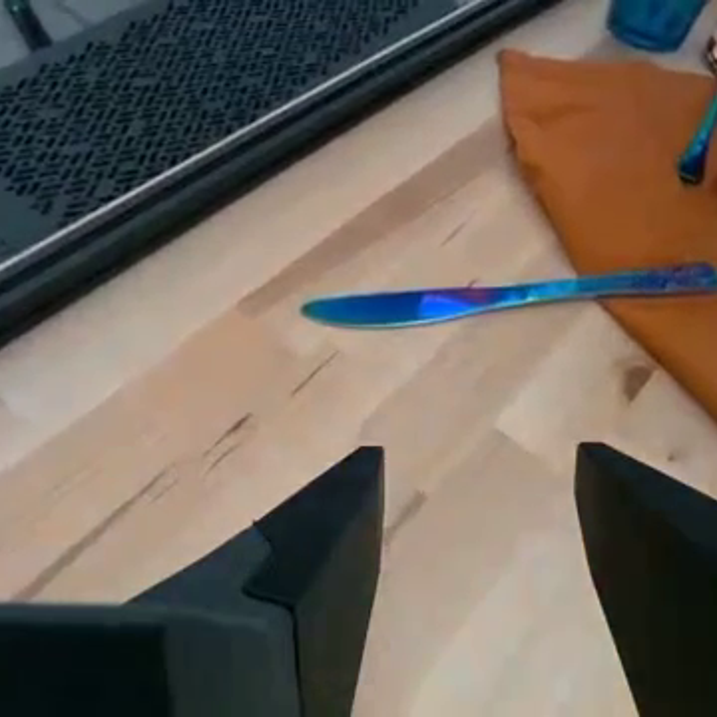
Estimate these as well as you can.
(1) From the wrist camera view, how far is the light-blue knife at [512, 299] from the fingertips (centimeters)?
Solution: 23.5 centimeters.
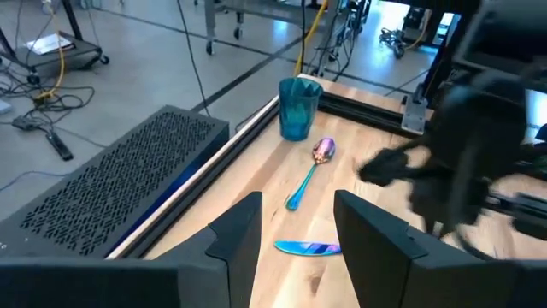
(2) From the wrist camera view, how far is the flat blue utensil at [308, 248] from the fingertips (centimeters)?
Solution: 32.2 centimeters.
